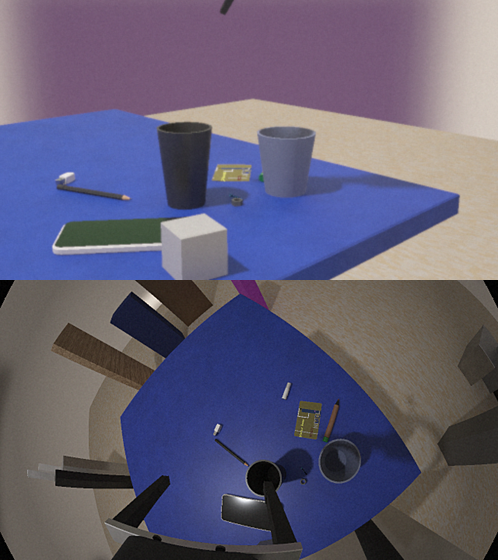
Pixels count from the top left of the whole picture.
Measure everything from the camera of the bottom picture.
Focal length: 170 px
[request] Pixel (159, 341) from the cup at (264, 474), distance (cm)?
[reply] Approx. 223.8cm.
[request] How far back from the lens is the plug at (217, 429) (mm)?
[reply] Approx. 454mm.
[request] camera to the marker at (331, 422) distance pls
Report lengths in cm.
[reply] Approx. 34.2cm.
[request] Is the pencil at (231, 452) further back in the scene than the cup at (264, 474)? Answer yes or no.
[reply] Yes.
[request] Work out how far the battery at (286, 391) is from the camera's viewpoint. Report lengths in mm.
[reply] Approx. 402mm.
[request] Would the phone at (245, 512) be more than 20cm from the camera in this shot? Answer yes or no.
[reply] Yes.
